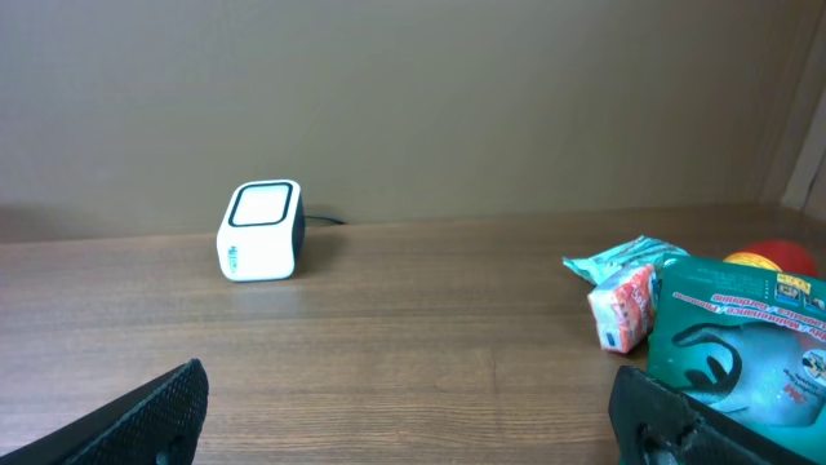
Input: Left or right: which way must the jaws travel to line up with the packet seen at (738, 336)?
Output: right
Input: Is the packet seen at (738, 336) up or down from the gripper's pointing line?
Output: down
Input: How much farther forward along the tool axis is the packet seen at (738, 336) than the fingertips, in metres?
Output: about 0.177m
